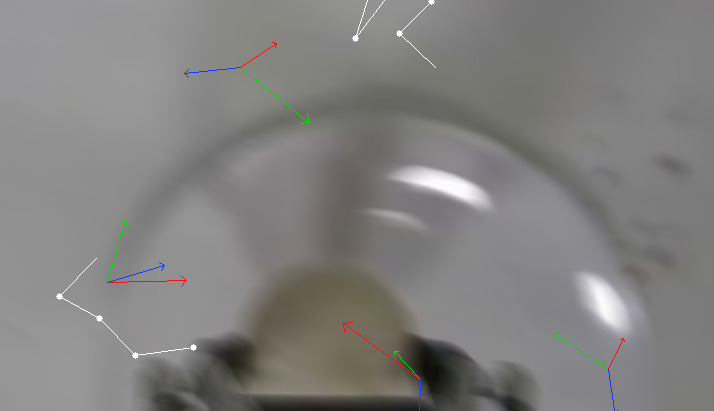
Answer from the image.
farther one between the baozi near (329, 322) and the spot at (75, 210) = the spot at (75, 210)
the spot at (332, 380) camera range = 218 millimetres
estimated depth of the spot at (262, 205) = 298 millimetres
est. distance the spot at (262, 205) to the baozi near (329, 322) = 101 millimetres
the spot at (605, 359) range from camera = 318 millimetres
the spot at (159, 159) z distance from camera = 304 millimetres
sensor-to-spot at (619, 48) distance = 338 millimetres
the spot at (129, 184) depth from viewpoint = 302 millimetres
